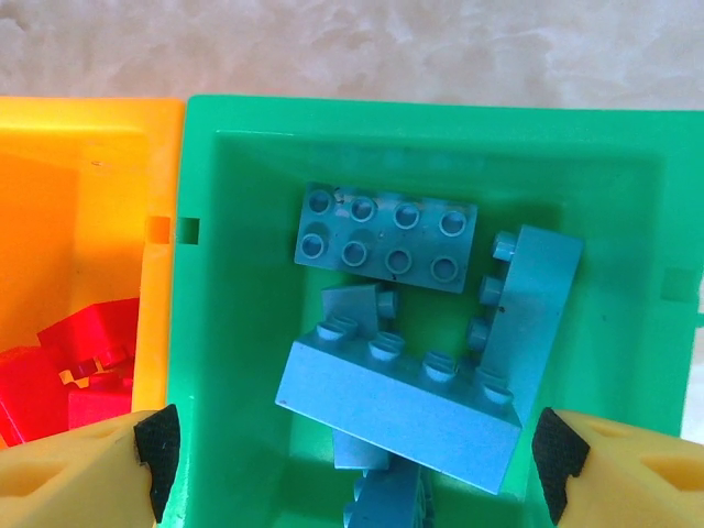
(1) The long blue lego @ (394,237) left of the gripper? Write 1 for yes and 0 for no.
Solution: 0
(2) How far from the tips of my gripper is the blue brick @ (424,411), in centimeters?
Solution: 2.6 cm
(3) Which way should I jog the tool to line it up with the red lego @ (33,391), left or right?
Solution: Left
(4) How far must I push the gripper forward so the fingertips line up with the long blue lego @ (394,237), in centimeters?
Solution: 7.5 cm
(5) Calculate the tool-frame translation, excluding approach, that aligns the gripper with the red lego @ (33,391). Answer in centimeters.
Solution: Left by 11.8 cm, down by 3.7 cm
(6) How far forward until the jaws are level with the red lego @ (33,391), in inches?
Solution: 2.1 in
